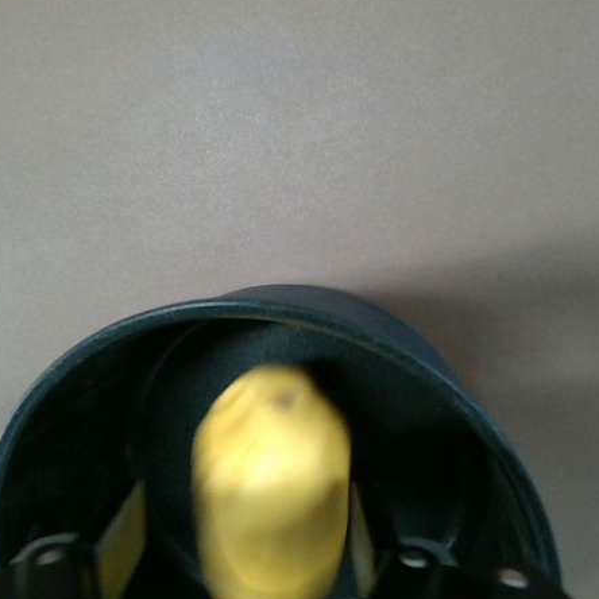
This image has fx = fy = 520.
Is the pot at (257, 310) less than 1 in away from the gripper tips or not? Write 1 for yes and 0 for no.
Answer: 0
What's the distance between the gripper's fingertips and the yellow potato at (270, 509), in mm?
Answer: 11 mm
